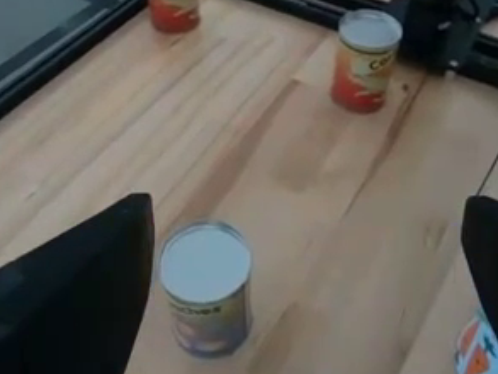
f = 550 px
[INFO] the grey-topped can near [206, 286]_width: 2.4 inches.
